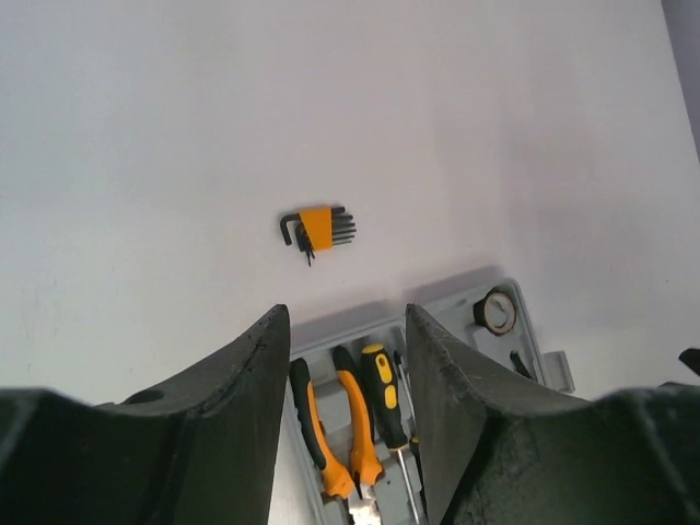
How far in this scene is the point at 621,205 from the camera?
533mm

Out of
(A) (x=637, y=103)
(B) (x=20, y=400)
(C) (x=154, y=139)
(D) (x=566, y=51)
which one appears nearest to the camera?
(B) (x=20, y=400)

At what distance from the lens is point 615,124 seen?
1.820 ft

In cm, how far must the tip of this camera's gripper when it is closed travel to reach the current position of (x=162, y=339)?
20.8

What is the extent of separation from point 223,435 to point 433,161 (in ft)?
1.279

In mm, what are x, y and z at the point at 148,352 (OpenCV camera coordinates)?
(-145, 63, 299)

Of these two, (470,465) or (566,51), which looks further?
(566,51)

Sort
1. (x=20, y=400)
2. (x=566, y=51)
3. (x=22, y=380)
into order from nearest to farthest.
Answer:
1. (x=20, y=400)
2. (x=22, y=380)
3. (x=566, y=51)

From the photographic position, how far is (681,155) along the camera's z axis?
1.986 feet

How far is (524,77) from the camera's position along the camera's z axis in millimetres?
500

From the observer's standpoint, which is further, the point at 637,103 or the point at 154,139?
the point at 637,103

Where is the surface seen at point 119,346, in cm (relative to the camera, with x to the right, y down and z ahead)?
(-16.2, 5.7, 29.2)

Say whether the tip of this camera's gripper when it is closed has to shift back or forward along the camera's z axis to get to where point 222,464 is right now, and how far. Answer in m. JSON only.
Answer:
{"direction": "back", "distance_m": 0.076}

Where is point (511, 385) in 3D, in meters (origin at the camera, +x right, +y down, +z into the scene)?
(0.030, 0.023, 0.079)

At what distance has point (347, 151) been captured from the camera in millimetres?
388

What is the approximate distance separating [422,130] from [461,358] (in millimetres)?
368

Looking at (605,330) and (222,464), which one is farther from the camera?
(605,330)

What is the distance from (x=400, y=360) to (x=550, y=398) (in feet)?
0.968

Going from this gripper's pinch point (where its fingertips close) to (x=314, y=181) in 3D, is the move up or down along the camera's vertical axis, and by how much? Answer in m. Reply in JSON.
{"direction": "up", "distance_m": 0.090}

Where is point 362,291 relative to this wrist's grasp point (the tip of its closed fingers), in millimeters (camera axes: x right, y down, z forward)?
(10, 6, 223)

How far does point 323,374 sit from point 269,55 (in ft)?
0.913

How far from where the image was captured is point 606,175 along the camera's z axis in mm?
530

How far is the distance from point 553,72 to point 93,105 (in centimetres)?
50.4

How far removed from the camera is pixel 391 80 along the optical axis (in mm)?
421

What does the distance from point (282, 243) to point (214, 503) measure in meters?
0.286

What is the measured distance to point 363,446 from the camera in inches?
12.86

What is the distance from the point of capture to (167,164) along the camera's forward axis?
1.063ft
